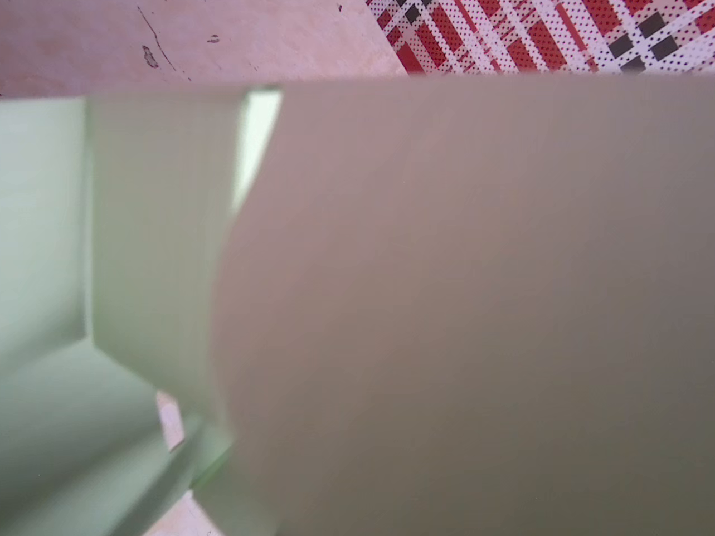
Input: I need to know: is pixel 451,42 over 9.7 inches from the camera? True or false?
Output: True
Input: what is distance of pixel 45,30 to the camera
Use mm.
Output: It's 288 millimetres away.
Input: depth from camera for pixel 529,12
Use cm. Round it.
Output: It's about 52 centimetres away.
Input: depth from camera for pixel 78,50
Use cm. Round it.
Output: Roughly 30 centimetres.
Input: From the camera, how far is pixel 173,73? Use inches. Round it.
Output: Pixel 173,73 sits about 14 inches away.
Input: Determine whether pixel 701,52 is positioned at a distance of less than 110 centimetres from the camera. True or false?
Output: True
